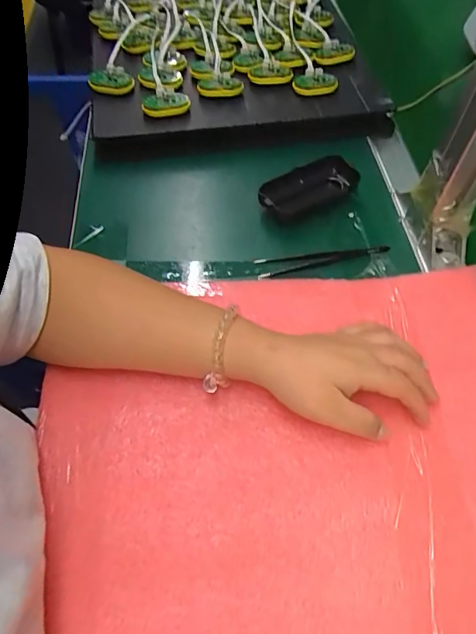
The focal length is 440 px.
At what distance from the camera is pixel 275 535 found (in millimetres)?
296

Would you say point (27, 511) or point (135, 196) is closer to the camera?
point (27, 511)

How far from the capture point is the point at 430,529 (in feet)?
0.988

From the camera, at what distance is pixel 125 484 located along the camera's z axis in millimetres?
311

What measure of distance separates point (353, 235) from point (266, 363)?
8.52 inches

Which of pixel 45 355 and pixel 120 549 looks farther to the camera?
pixel 45 355

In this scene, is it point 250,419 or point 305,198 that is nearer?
point 250,419

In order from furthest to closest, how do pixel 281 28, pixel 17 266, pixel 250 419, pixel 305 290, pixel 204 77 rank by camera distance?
pixel 281 28 > pixel 204 77 > pixel 305 290 > pixel 250 419 > pixel 17 266

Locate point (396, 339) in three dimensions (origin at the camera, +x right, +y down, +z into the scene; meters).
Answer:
(0.125, 0.018, 0.345)

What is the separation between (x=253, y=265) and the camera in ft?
1.424

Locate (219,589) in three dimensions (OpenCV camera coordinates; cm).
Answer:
(-1.2, 17.3, 27.8)

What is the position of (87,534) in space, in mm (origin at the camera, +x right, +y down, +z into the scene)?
(-101, 145, 292)

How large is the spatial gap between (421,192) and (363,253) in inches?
3.11

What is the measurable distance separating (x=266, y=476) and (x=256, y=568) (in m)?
0.058

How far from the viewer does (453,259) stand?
43.0 cm

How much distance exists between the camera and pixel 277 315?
0.395 metres

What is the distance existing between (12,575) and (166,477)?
4.39 inches

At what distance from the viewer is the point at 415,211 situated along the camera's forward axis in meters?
0.446

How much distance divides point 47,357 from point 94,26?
52.2 cm

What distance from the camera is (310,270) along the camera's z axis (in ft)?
1.412

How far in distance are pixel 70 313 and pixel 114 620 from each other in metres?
0.202

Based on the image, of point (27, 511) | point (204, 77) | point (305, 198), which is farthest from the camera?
point (204, 77)

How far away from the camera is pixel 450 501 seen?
0.311 meters
